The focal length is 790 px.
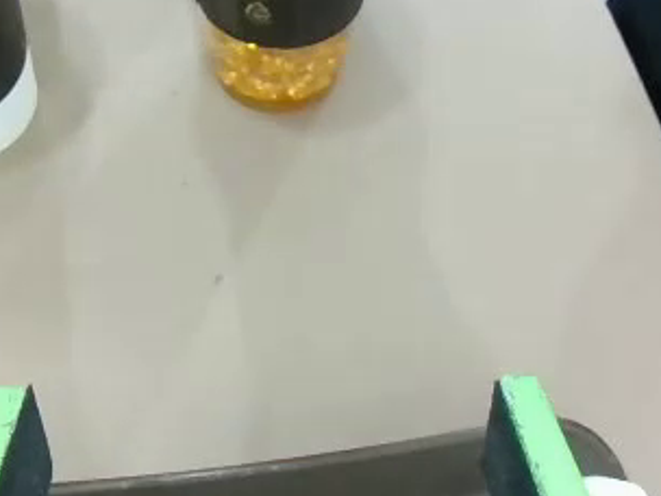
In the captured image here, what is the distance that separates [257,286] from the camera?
29.6 centimetres

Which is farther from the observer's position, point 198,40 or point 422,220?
point 198,40

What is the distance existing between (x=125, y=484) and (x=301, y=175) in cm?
14.2

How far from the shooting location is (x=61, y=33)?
0.34 meters

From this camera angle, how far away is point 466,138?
1.083 feet

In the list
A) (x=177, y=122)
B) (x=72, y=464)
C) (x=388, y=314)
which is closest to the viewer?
(x=72, y=464)

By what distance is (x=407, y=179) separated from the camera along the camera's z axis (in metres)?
0.32

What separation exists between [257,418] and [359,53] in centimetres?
16.7

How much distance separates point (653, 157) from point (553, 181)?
0.176 ft

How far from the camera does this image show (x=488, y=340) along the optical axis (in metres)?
0.29

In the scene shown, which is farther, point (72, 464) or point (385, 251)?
point (385, 251)

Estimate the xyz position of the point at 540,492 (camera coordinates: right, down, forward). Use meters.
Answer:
(0.030, 0.035, 0.106)

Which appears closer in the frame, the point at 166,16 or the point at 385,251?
the point at 385,251

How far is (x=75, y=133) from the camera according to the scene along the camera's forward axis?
0.32m

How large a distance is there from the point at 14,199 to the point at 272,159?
10.7 cm

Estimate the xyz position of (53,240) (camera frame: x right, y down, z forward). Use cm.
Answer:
(-10.8, -0.2, 29.6)

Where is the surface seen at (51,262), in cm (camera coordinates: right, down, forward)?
(-10.7, 0.7, 29.2)

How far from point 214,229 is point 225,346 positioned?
0.05 metres

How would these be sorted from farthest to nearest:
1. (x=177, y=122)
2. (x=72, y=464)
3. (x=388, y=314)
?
(x=177, y=122) > (x=388, y=314) > (x=72, y=464)

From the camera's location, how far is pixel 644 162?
333 millimetres

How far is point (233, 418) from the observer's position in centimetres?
27.4

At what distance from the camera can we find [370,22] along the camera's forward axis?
35.2 cm
